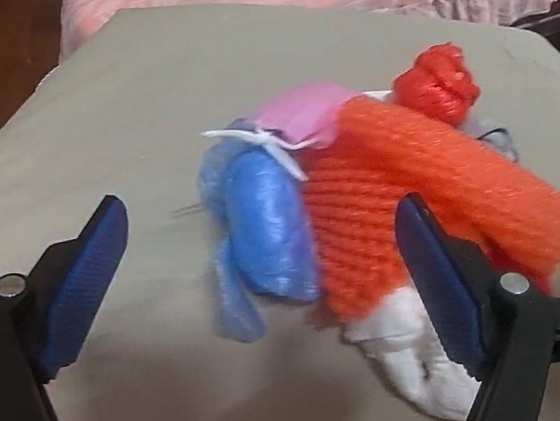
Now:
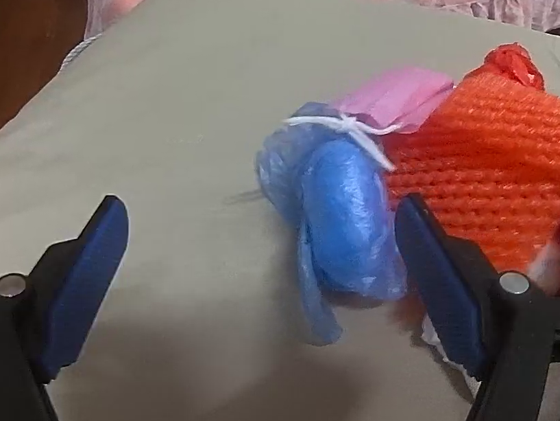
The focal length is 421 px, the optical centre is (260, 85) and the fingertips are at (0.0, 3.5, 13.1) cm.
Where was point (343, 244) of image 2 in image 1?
[257, 248]
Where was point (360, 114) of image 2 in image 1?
[274, 130]
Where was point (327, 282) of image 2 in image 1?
[249, 283]
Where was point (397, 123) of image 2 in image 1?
[311, 139]
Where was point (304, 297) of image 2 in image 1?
[221, 296]
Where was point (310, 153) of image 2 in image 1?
[231, 165]
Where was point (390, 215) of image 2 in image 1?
[304, 221]
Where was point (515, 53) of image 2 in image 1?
[442, 55]
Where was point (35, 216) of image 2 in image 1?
[9, 235]
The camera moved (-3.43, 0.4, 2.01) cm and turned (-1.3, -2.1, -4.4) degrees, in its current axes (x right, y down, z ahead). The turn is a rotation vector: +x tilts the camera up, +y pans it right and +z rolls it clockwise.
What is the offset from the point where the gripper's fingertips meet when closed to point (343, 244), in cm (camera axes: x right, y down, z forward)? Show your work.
Match in image 1: (257, 248)
Lens distortion: too large to triangulate
Estimated depth ≈ 16.5 cm
Right of the camera ≈ 3.5 cm
Down from the camera ≈ 6.6 cm
Offset = (right, down, depth) - fingertips = (3.5, 6.6, 16.5) - (0.0, 3.5, 13.1) = (3.5, 3.1, 3.4) cm
Between the fingers? no
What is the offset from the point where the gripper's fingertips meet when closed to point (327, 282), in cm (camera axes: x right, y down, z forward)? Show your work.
Match in image 1: (249, 283)
Lens distortion: too large to triangulate
Estimated depth ≈ 18.3 cm
Right of the camera ≈ 3.2 cm
Down from the camera ≈ 9.3 cm
Offset = (right, down, depth) - fingertips = (3.2, 9.3, 18.3) - (0.0, 3.5, 13.1) = (3.2, 5.8, 5.2) cm
Between the fingers? no
